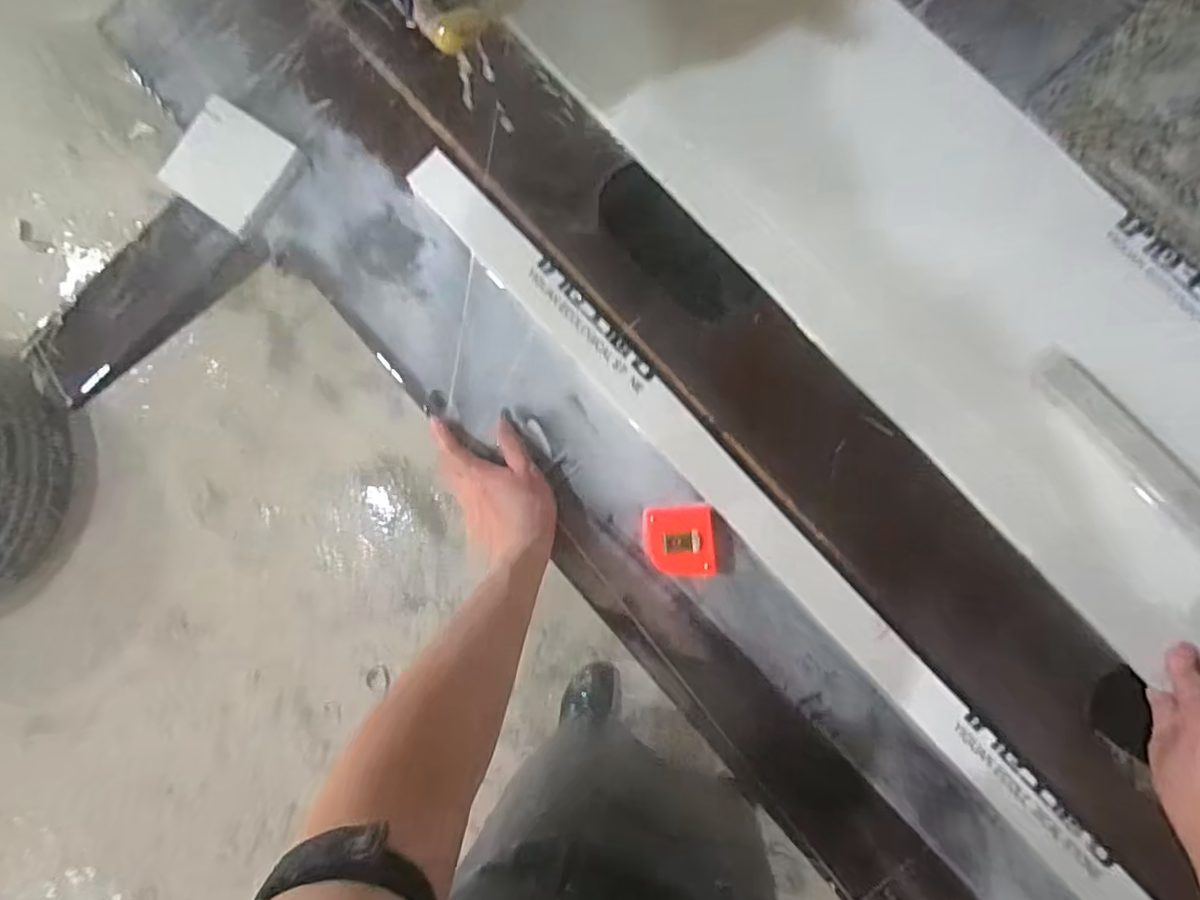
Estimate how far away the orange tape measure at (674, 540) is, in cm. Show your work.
Edge pixels: (642, 540), (715, 540)
True size: about 6.6 cm
Size in the image = 715 - 642 = 73 px
Focal length: about 610 px
Distance = focal length * true size / size in the image = 610 * 6.6 / 73 = 55.2 cm
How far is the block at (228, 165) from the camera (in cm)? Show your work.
Edge pixels: (183, 134), (279, 198)
True size: about 12.0 cm
Size in the image = sqrt((279 - 183)^2 + (198 - 134)^2) = 115 px
Distance = focal length * true size / size in the image = 610 * 12.0 / 115 = 63.7 cm
